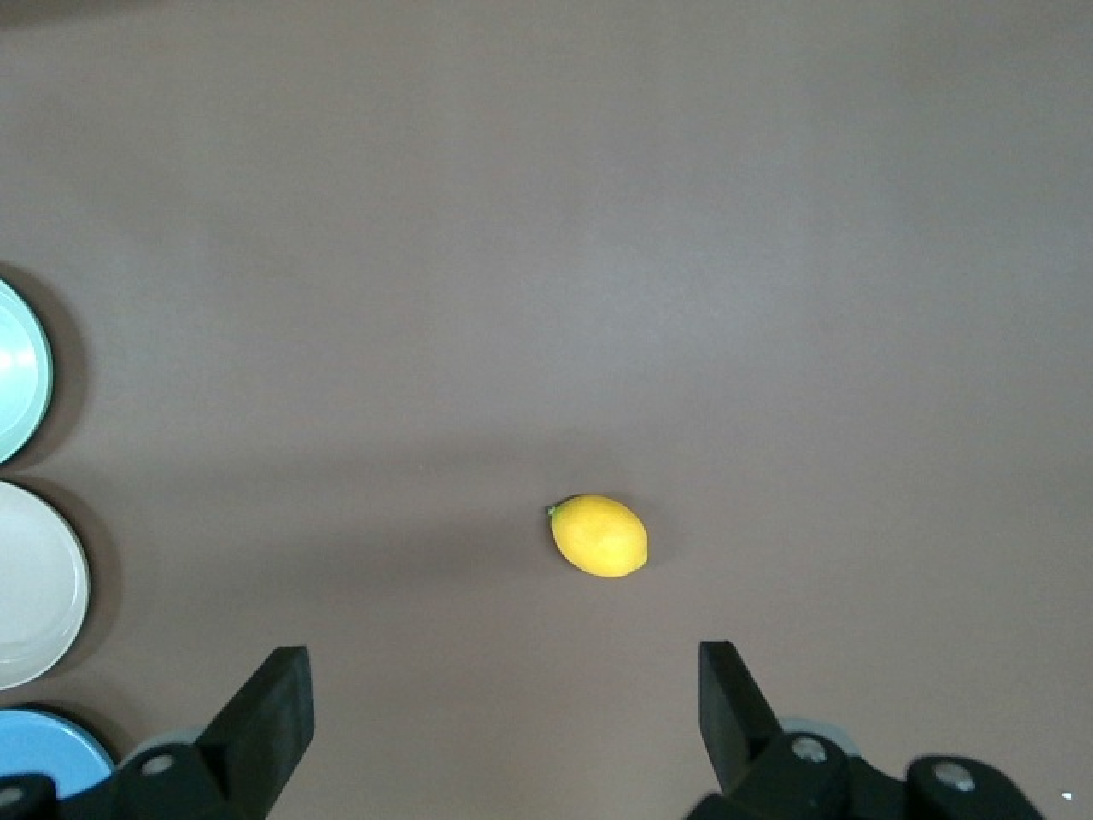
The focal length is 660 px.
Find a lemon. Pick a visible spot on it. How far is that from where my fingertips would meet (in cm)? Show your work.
Where the fingertips would meet: pixel (507, 653), depth ≈ 16.4 cm
Lemon: pixel (602, 538), depth ≈ 54.8 cm
Ahead = object depth - fingertip depth = 54.8 - 16.4 = 38.4 cm
Right of the fingertips ≈ 5.3 cm
Down from the fingertips ≈ 4.5 cm
Straight-line distance = sqrt(ahead^2 + right^2 + down^2) = sqrt(38.4^2 + 5.3^2 + 4.5^2) = 39.0 cm
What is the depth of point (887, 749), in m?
0.61
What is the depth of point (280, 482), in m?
0.60
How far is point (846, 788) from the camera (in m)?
0.10
